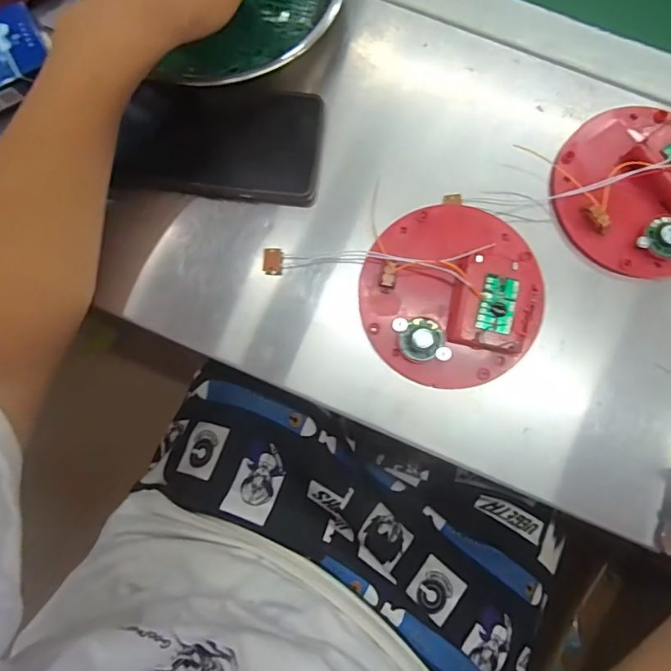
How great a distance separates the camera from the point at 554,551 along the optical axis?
0.45m

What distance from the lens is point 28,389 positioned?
1.077 feet

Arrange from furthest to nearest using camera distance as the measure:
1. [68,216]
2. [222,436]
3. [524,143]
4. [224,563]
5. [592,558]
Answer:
1. [592,558]
2. [222,436]
3. [224,563]
4. [524,143]
5. [68,216]

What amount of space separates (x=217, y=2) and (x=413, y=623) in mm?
461

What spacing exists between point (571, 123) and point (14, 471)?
0.43m

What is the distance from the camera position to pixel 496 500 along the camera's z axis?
44.0 cm

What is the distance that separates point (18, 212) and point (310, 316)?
7.35 inches

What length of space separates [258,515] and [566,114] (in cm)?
39.7

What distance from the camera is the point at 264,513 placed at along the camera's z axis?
16.66 inches

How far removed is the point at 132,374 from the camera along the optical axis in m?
0.47

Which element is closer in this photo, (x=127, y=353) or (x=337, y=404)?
(x=337, y=404)

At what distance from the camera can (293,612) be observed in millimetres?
378

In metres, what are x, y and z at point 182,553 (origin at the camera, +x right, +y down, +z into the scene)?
(-0.120, 0.170, 0.403)

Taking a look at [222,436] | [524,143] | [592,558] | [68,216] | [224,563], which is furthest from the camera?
[592,558]

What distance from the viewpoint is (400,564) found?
0.44 m

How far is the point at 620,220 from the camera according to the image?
32.5 cm

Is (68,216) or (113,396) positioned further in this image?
(113,396)

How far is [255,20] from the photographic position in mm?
354

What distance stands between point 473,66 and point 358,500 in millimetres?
373

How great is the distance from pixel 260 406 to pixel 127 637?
215 mm

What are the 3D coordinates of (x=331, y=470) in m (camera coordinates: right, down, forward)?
(-0.003, 0.120, 0.455)

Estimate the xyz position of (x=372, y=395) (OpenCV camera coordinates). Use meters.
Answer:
(0.025, 0.038, 0.328)
